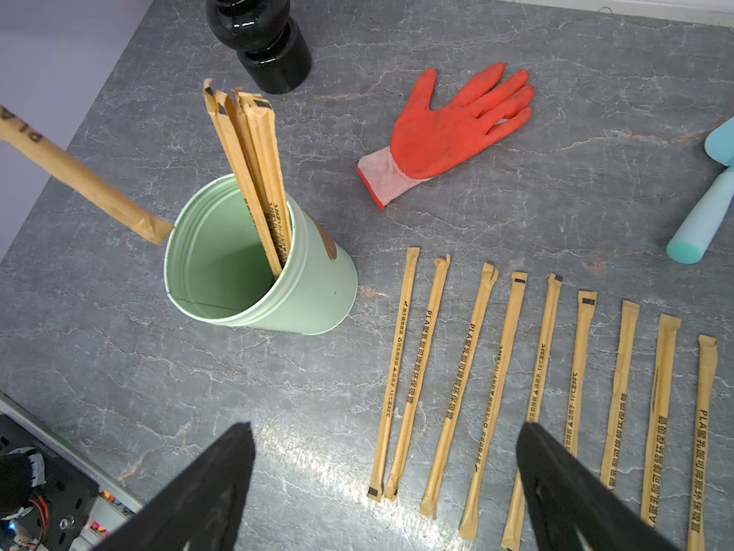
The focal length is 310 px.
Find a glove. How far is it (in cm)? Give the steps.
Position in the image: (439, 138)
Endpoints: (357, 167), (522, 70)
Span in the image = sqrt((522 - 357)^2 + (167 - 70)^2) = 191 px
Actual span ≈ 22.0 cm
Distance from the camera = focal length * actual span / span in the image = 310 * 22.0 / 191 = 35.7 cm
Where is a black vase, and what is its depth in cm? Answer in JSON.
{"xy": [253, 25], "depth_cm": 35.3}
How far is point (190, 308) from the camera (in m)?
0.221
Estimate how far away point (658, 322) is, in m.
0.292
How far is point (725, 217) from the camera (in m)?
0.302
